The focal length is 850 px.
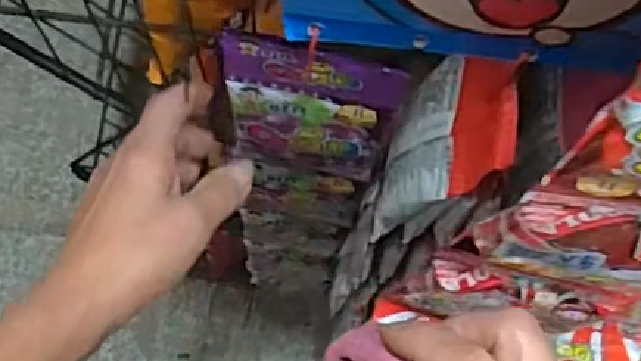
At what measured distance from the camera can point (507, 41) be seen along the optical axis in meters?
0.37

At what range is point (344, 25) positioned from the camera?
37.2 centimetres

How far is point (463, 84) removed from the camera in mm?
440

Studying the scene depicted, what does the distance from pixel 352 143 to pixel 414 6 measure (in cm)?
14.2

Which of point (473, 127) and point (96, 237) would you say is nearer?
point (96, 237)

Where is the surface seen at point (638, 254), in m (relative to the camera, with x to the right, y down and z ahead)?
(0.116, 0.027, 0.318)

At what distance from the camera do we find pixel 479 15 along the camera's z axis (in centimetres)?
34.8

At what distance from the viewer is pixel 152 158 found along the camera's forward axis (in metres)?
0.40

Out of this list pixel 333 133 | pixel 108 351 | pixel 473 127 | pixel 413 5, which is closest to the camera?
pixel 413 5

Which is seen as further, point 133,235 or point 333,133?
point 333,133

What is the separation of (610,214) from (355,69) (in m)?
0.16

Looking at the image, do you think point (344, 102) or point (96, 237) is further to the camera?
point (344, 102)

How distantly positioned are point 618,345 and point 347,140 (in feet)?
0.64

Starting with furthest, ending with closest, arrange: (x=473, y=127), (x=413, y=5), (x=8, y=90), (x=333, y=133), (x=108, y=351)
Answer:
(x=8, y=90), (x=108, y=351), (x=333, y=133), (x=473, y=127), (x=413, y=5)

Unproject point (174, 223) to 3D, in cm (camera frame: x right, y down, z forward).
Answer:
(-6.6, 1.9, 38.1)

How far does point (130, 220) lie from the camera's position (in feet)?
1.25

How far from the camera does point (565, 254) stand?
1.062ft

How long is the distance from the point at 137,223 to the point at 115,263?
0.87 inches

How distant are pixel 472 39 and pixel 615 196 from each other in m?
0.12

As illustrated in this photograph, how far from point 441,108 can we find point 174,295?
2.845 feet

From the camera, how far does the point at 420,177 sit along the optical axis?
44.1 cm

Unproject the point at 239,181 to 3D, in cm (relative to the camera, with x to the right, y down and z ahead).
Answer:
(-4.1, 0.1, 42.7)

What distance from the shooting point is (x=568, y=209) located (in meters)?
0.29
